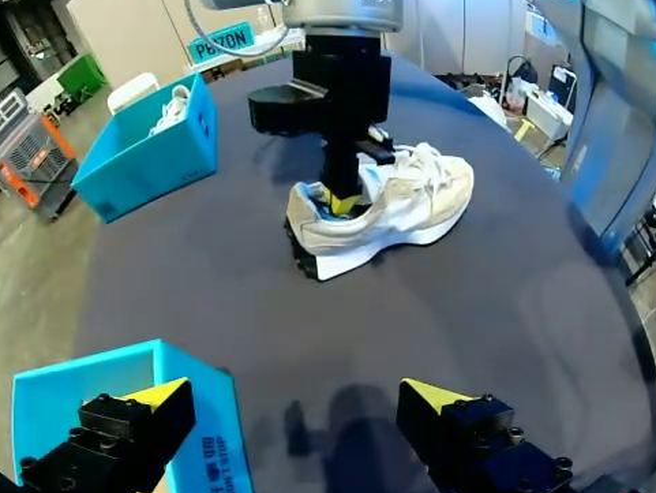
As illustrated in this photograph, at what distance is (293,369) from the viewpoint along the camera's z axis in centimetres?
30.8

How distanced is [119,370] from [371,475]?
278mm

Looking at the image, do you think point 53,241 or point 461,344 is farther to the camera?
point 53,241

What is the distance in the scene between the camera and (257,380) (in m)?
0.303

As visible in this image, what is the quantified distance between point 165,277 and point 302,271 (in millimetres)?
228

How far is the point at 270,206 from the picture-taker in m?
0.465

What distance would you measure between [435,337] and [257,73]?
102.7 centimetres

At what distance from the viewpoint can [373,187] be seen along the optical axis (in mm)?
317

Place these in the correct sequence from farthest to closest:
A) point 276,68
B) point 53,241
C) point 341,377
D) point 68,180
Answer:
1. point 68,180
2. point 53,241
3. point 276,68
4. point 341,377

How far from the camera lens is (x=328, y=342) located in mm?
323

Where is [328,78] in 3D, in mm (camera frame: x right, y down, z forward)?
(3, -127, 192)

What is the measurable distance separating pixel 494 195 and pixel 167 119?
0.702 meters

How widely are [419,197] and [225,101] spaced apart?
0.728 metres

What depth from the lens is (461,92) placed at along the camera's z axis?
2.153 metres

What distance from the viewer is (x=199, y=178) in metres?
0.544

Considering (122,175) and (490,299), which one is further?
(122,175)

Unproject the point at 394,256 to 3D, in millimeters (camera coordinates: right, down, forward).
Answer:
(90, 12, 380)

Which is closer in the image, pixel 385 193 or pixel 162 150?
pixel 385 193

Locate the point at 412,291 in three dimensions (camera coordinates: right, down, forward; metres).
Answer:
(0.106, 0.054, 0.347)

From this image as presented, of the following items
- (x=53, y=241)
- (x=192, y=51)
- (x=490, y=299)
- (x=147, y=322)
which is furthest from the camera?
(x=53, y=241)

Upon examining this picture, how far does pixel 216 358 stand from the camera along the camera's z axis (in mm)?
323

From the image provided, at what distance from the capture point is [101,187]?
45.6 centimetres

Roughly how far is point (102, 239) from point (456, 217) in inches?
27.08
